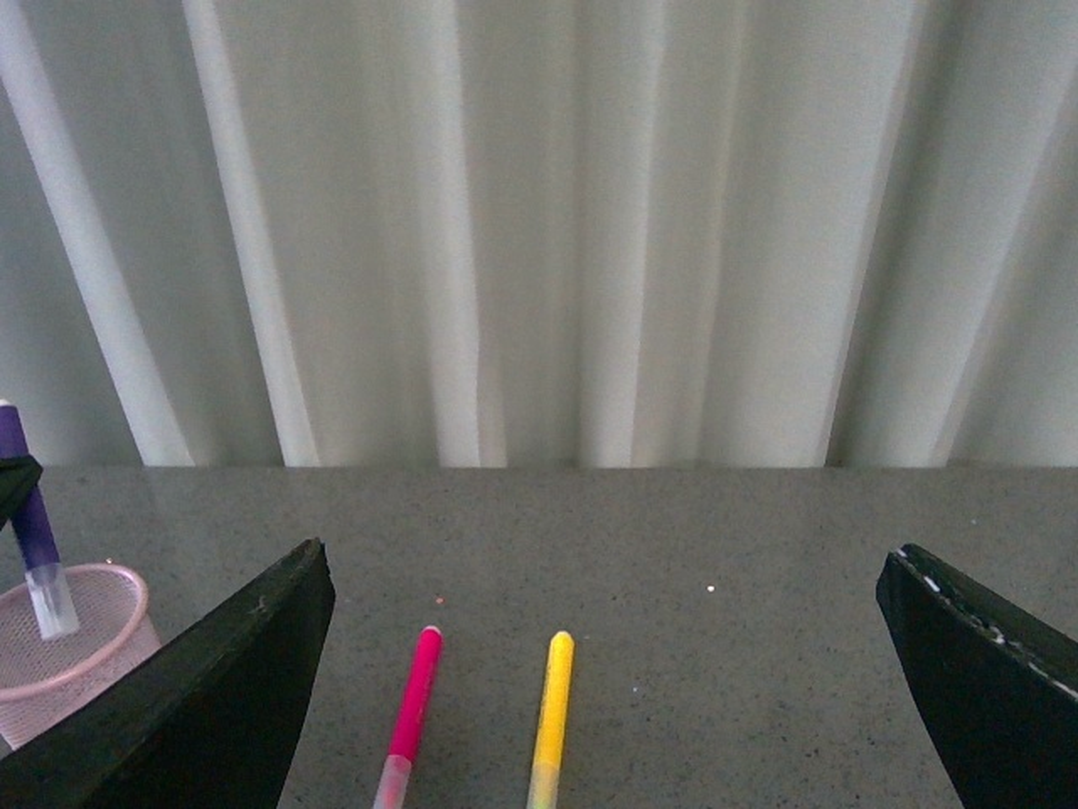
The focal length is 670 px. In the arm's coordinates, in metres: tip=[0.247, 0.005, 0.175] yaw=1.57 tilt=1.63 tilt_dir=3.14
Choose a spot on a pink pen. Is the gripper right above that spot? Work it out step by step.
Pink pen: at (425, 664)
Going straight down, the gripper lands: below the picture
Offset right in the picture ≈ -0.089 m
Offset up in the picture ≈ 0.230 m
Picture right, in the arm's axes = (cos(yaw), sin(yaw)) = (cos(1.57), sin(1.57)) = (0.001, 1.000)
Picture up, in the arm's axes = (-sin(yaw), cos(yaw)) = (-1.000, 0.001)
Move = offset right * picture right + offset up * picture up = -0.089 * (0.001, 1.000) + 0.230 * (-1.000, 0.001) = (-0.230, -0.089) m
Goal = tip + move = (0.247, 0.005) + (-0.230, -0.089) = (0.017, -0.084) m
Length of the move = sqrt((-0.230)^2 + (-0.089)^2) = 0.247 m
Lined up (within 0.02 m)? 0.247 >= 0.02, so no
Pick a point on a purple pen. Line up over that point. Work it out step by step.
Purple pen: at (46, 582)
Going straight down, the gripper lands: below the picture
Offset right in the picture ≈ -0.263 m
Offset up in the picture ≈ 0.182 m
Picture right, in the arm's axes = (cos(yaw), sin(yaw)) = (cos(1.57), sin(1.57)) = (0.001, 1.000)
Picture up, in the arm's axes = (-sin(yaw), cos(yaw)) = (-1.000, 0.001)
Move = offset right * picture right + offset up * picture up = -0.263 * (0.001, 1.000) + 0.182 * (-1.000, 0.001) = (-0.182, -0.263) m
Goal = tip + move = (0.247, 0.005) + (-0.182, -0.263) = (0.065, -0.258) m
Length of the move = sqrt((-0.182)^2 + (-0.263)^2) = 0.320 m
Lined up before moving (within 0.02 m)? 0.320 >= 0.02, so no
